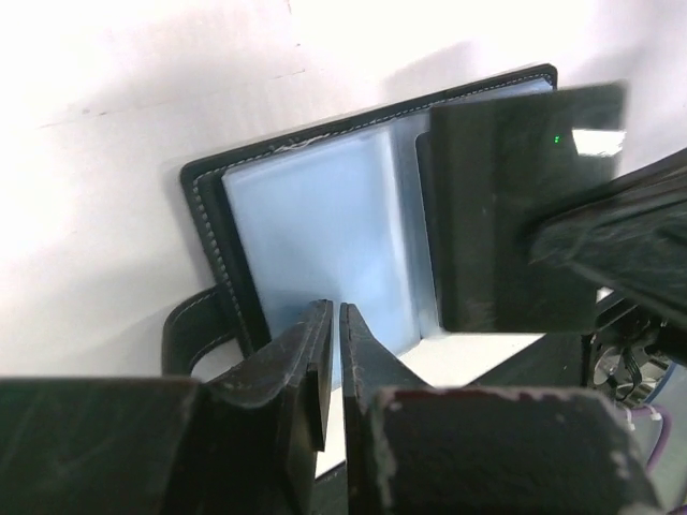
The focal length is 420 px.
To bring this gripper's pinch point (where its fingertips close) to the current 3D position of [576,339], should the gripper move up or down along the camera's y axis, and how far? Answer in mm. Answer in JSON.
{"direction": "down", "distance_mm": 34}

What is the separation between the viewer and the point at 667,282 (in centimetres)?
12.5

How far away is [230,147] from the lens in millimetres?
127

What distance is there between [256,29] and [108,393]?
117 mm

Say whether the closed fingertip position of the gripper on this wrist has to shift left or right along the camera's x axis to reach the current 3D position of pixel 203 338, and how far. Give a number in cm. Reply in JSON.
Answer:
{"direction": "left", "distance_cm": 4.3}

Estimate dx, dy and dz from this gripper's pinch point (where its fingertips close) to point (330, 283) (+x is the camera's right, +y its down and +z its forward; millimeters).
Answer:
(-2, -8, 2)

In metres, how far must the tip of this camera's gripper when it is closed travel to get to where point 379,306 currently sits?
0.024

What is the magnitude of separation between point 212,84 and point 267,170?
1.12 inches

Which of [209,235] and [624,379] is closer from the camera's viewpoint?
[209,235]

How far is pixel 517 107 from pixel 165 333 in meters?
0.128

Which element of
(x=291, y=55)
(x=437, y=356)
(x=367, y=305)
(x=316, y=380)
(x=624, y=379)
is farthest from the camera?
(x=624, y=379)

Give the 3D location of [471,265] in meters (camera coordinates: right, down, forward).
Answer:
(0.043, 0.001, 0.147)

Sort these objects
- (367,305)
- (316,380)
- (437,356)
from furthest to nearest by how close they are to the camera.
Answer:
1. (437,356)
2. (367,305)
3. (316,380)

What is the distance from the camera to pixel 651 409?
368 mm

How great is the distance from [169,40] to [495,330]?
140 mm

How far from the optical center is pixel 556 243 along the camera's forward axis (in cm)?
13.1

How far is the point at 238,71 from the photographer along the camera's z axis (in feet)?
0.399

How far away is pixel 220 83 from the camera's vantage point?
120 millimetres

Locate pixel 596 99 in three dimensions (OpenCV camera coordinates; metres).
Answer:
(0.075, -0.049, 0.125)

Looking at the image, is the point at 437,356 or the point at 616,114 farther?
the point at 437,356

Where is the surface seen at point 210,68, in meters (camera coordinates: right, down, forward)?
(-0.039, -0.055, 0.118)

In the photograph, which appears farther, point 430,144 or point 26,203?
point 430,144

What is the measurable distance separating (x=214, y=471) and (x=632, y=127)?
0.262 m

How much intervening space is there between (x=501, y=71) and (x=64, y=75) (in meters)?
0.150

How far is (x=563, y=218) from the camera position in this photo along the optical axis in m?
0.129

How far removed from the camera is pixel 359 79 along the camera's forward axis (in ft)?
0.459

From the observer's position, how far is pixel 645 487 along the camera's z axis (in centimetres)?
2.9
